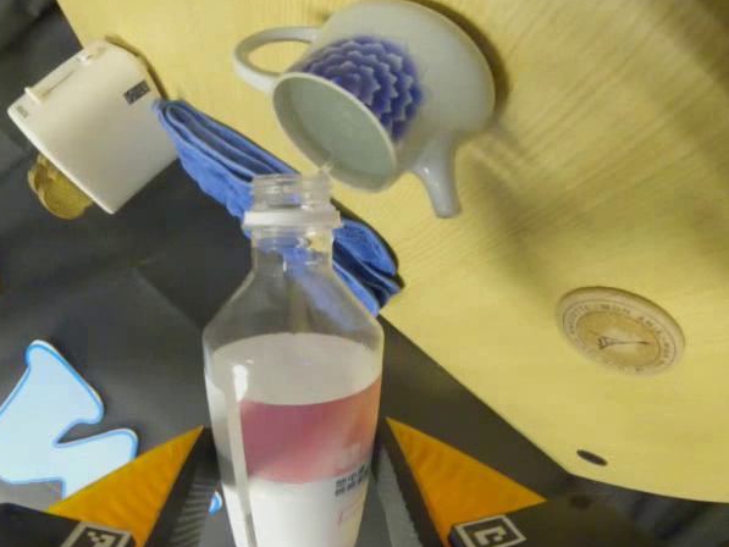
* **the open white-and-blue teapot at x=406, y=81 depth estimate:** 11.7 centimeters
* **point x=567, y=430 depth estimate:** 41.5 centimeters
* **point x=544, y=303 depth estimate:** 26.3 centimeters
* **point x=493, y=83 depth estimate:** 14.8 centimeters
